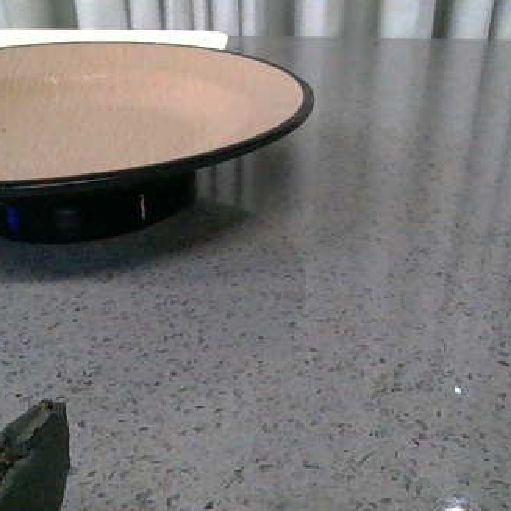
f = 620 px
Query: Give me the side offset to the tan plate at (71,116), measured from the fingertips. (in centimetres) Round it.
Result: The left/right gap between the gripper fingers and the tan plate at (71,116) measures 11 centimetres left.
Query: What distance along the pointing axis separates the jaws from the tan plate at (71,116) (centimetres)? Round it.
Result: In the pointing direction, the distance still to close between the jaws and the tan plate at (71,116) is 26 centimetres.
